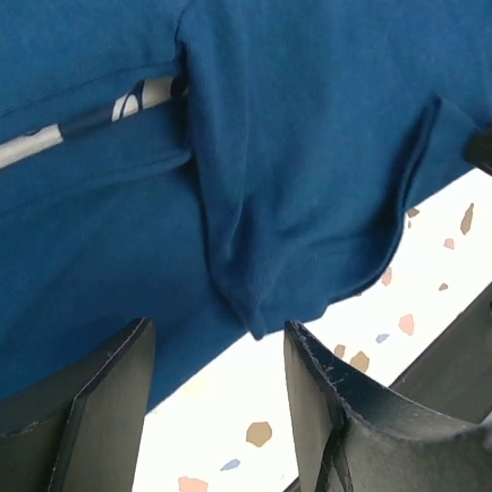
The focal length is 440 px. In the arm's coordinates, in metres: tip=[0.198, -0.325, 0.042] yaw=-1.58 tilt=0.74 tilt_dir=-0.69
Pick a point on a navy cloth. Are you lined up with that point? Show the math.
Navy cloth: at (238, 206)
Where the gripper would land if lowered straight down: (184, 302)
Error right in the image: about 0.017 m
Error up in the image: about 0.037 m
Image right, in the arm's axes = (cos(yaw), sin(yaw)) = (cos(-1.58), sin(-1.58)) = (-0.009, -1.000)
Image up, in the arm's axes = (-sin(yaw), cos(yaw)) = (1.000, -0.009)
Move = error right * image right + error up * image up = 0.017 * (-0.009, -1.000) + 0.037 * (1.000, -0.009) = (0.037, -0.017) m
Goal = tip + move = (0.198, -0.325) + (0.037, -0.017) = (0.235, -0.342) m
Length of the move = sqrt(0.037^2 + (-0.017)^2) = 0.041 m
Lined up (within 0.02 m)? 0.041 >= 0.02, so no
